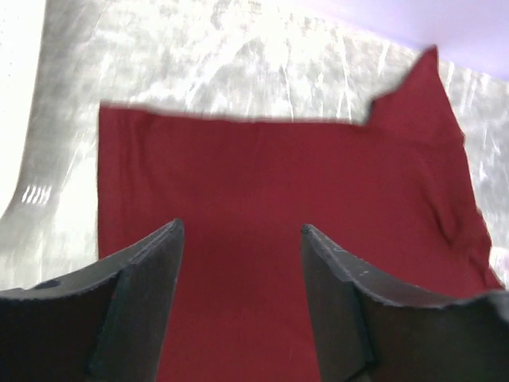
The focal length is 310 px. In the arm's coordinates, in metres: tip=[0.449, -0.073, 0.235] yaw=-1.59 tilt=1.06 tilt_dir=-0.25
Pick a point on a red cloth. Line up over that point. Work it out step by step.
Red cloth: at (384, 185)
Spot straight below the gripper: (174, 232)
Gap right in the image ~ 0.302 m
Gap up in the image ~ 0.076 m
Image right, in the arm's axes = (cos(yaw), sin(yaw)) = (cos(-1.59), sin(-1.59)) = (-0.019, -1.000)
Image up, in the arm's axes = (-sin(yaw), cos(yaw)) = (1.000, -0.019)
Move = gap right * image right + gap up * image up = 0.302 * (-0.019, -1.000) + 0.076 * (1.000, -0.019) = (0.070, -0.303) m
Goal = tip + move = (0.449, -0.073) + (0.070, -0.303) = (0.519, -0.376) m
Length of the move = sqrt(0.070**2 + (-0.303)**2) = 0.311 m
Lined up before the move (within 0.02 m)? 0.311 >= 0.02, so no
